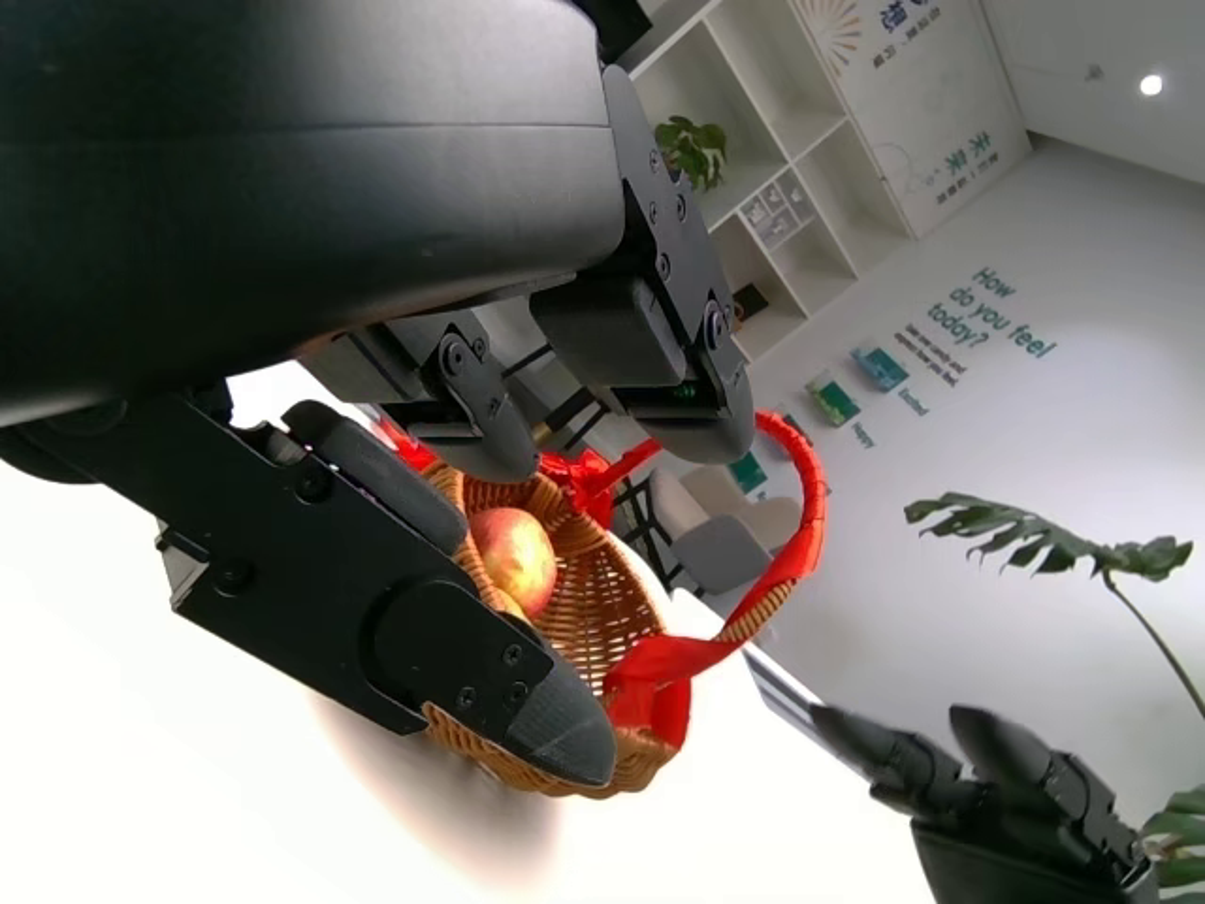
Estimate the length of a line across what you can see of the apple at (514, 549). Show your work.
Real size ≈ 5.7 cm
Endpoints: (498, 508), (541, 613)
Size in the image = √((541 − 498)² + (613 − 508)²) = 113 px
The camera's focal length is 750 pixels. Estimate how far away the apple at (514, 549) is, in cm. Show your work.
Depth = focal length × real size / size in the image = 750 × 5.7 / 113 = 37.8 cm
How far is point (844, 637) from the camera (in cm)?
292.9
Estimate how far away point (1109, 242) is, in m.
3.14
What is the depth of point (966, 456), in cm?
301.9
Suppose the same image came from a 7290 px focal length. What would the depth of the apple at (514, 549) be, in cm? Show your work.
Depth = focal length × real size / size in the image = 7290 × 5.7 / 113 = 367.7 cm
